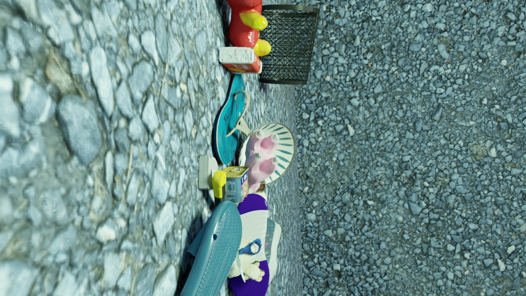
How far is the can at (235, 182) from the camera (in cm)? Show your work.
Opposite edges: (235, 166), (236, 203)
True size parallel to the image plane ≈ 7.9 cm
Size in the image = √((236 − 235)² + (203 − 166)²) = 37 px
Focal length ≈ 380 px
Depth = focal length × true size / size in the image = 380 × 7.9 / 37 = 81.1 cm
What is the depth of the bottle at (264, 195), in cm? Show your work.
Opposite edges: (257, 190), (264, 241)
True size parallel to the image plane ≈ 13.1 cm
Size in the image = √((264 − 257)² + (241 − 190)²) = 51 px
Depth = focal length × true size / size in the image = 380 × 13.1 / 51 = 97.6 cm
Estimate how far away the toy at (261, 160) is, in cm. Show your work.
Opposite edges: (260, 129), (256, 191)
True size parallel to the image plane ≈ 14.6 cm
Size in the image = √((260 − 256)² + (191 − 129)²) = 62 px
Depth = focal length × true size / size in the image = 380 × 14.6 / 62 = 89.5 cm
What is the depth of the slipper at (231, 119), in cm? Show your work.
Opposite edges: (241, 74), (219, 161)
True size parallel to the image plane ≈ 20.3 cm
Size in the image = √((241 − 219)² + (161 − 74)²) = 90 px
Depth = focal length × true size / size in the image = 380 × 20.3 / 90 = 85.7 cm
